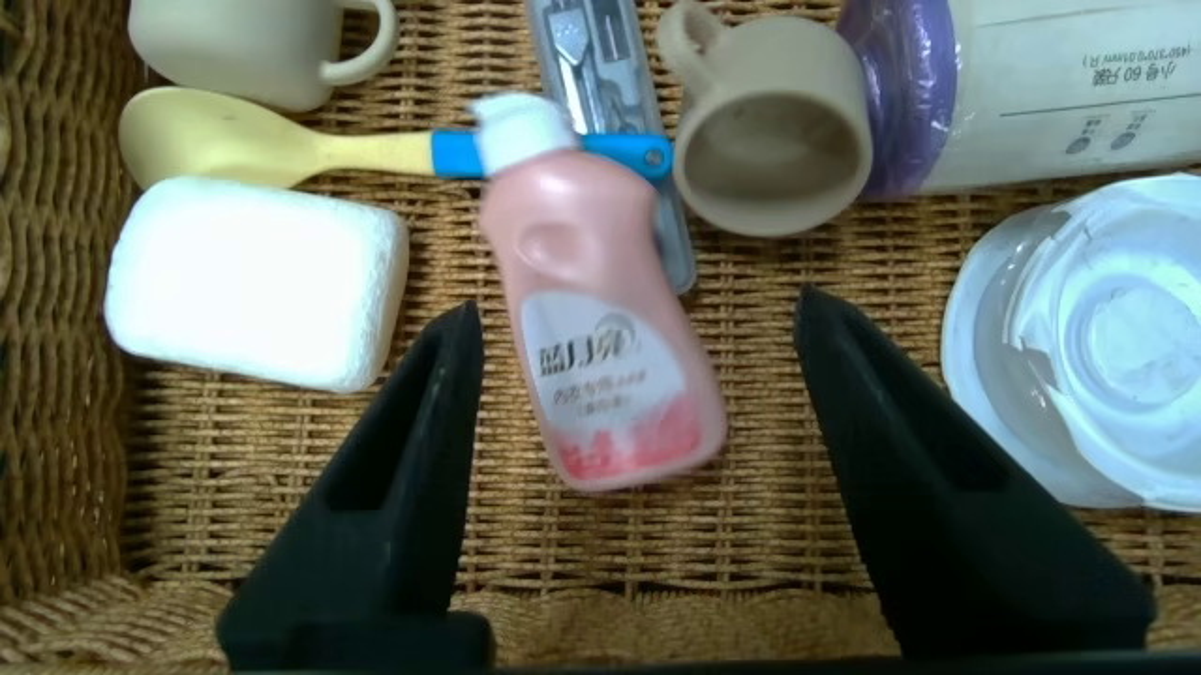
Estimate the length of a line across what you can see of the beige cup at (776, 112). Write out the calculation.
Actual size ≈ 5.0 cm
Edges: (677, 125), (865, 101)
Size in pixels = √((865 - 677)² + (125 - 101)²) = 190 px
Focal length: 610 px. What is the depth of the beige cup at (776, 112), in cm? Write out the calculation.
Distance from the camera = focal length × actual size / size in pixels = 610 × 5.0 / 190 = 16.1 cm
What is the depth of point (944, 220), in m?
0.214
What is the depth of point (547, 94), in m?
0.210
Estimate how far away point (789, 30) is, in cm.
16.0
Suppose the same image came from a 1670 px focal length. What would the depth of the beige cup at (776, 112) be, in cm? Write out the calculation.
Distance from the camera = focal length × actual size / size in pixels = 1670 × 5.0 / 190 = 43.9 cm
